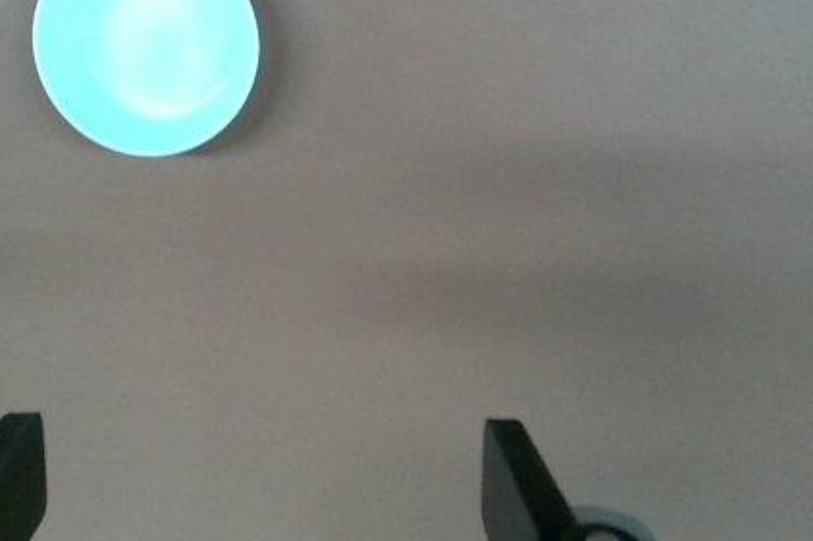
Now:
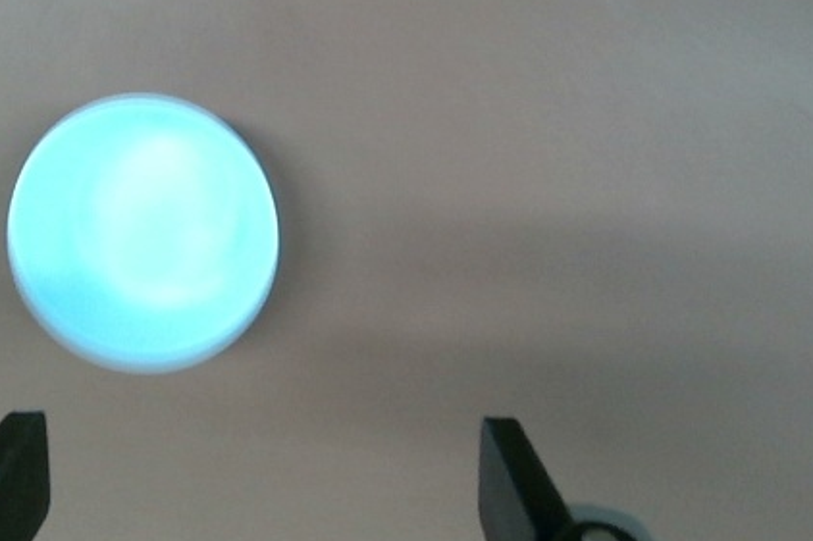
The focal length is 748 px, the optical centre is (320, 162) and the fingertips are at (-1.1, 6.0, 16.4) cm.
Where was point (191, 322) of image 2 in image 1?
[190, 125]
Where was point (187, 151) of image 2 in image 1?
out of view
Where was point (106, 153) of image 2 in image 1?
out of view
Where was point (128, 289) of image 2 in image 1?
[136, 101]
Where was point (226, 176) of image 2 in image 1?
[216, 3]
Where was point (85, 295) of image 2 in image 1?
[101, 107]
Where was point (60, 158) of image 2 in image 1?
out of view
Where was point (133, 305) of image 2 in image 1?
[142, 115]
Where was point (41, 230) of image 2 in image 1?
[59, 52]
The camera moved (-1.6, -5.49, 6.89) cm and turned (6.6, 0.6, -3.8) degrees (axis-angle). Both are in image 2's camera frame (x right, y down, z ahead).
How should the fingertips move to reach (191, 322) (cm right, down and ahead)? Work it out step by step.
Same point in image 1: (190, 125)
Lens distortion: small
Without the rotation = (190, 125) rotated by (-6.6, -0.6, 3.8) degrees = (182, 202)
Shift in y = 202 - 322 = -120 px
Pixels from centre = 202 - 162 = 40 px
Depth = (focal length * move down - pixels from centre * move ahead) / shift = (748 * (-5.49) - 40 * 6.89) / (-120) = (-4106.52 - 275.6) / (-120) = -4382.12 / (-120) = 36.5 cm
Right of the camera = (x - centre x) * depth / focal length = (191 - 320) * 36.5 / 748 = -6.3 cm
Down from the camera = (y - centre y) * depth / focal length = (322 - 162) * 36.5 / 748 = 7.8 cm
Offset = (right, down, depth) - fingertips = (-6.3, 7.8, 36.5) - (-1.1, 6.0, 16.4) = (-5.2, 1.8, 20.1) cm
Would closing now pinch that exact spot? no
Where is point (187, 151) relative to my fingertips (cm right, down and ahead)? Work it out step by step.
Same point in image 1: out of view, so can't triangulate
Estimated depth ≈ 36.2 cm
Right of the camera = (x - centre x) * depth / focal length = (187 - 320) * 36.2 / 748 = -6.4 cm
Down from the camera = (y - centre y) * depth / focal length = (151 - 162) * 36.2 / 748 = -0.5 cm
Offset = (right, down, depth) - fingertips = (-6.4, -0.5, 36.2) - (-1.1, 6.0, 16.4) = (-5.3, -6.5, 19.8) cm
Would closing now pinch that exact spot? no
